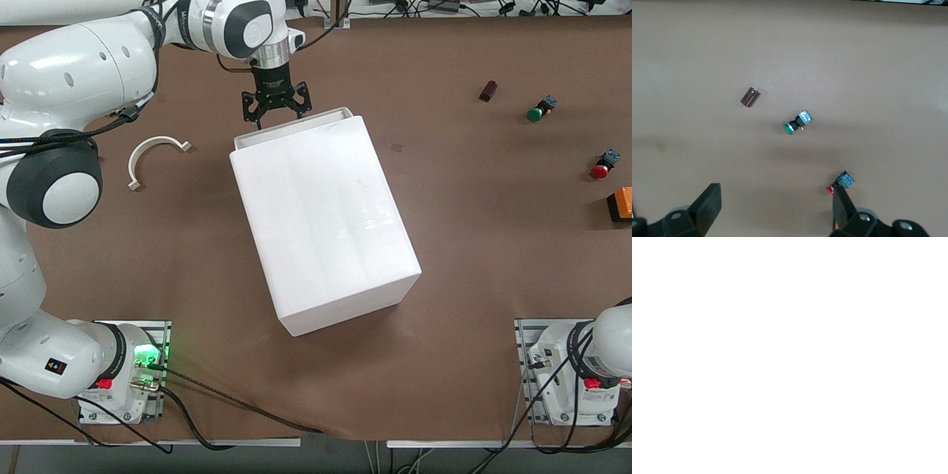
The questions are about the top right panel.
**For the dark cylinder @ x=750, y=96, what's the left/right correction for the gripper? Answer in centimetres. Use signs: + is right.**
-9.9

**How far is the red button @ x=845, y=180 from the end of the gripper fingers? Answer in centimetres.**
43.0

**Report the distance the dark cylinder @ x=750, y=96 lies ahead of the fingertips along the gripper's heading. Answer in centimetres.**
37.8

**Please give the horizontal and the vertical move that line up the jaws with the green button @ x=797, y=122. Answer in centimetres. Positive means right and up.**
(3.1, 0.7)

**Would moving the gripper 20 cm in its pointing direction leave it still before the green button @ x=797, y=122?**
Yes

